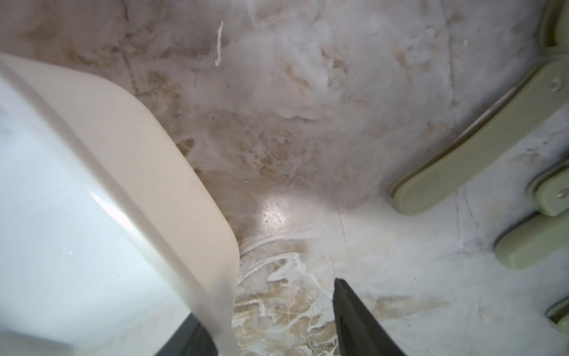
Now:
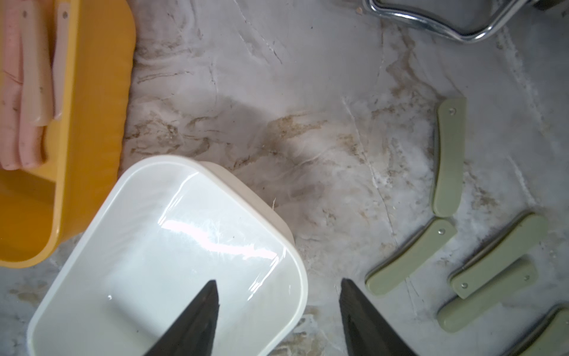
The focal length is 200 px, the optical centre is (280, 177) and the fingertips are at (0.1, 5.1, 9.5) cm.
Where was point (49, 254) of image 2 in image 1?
out of view
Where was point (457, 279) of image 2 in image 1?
[548, 186]
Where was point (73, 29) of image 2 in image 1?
out of view
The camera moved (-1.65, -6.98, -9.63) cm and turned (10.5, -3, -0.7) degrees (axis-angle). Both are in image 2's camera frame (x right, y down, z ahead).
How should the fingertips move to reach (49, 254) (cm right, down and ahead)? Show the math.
In image 1: out of view, so can't triangulate
Estimated depth ≈ 15.7 cm
Right of the camera ≈ -18.3 cm
Down from the camera ≈ 5.7 cm
Offset = (right, down, depth) - fingertips = (-18.3, 5.7, 15.7) - (0.1, 5.1, 9.5) = (-18.4, 0.6, 6.2) cm
Between the fingers? no
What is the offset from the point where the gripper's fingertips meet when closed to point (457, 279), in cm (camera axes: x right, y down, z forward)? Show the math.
In image 1: (548, 186)
Lens distortion: small
Corrected for the turn = (548, 186) rotated by (-10.5, 3, 0.7) degrees = (588, 229)
Shift in x = 588 - 457 = 131 px
Pixels from centre = 588 - 280 = 308 px
Depth = (focal length * move right - pixels from centre * move ahead) / shift = (200 * (-1.65) - 308 * (-9.63)) / 131 = (-330 - (-2966.04)) / 131 = 2636.04 / 131 = 20.1 cm
Right of the camera ≈ 17.8 cm
Down from the camera ≈ 9.7 cm
Offset = (right, down, depth) - fingertips = (17.8, 9.7, 20.1) - (0.1, 5.1, 9.5) = (17.7, 4.6, 10.6) cm
Between the fingers? no
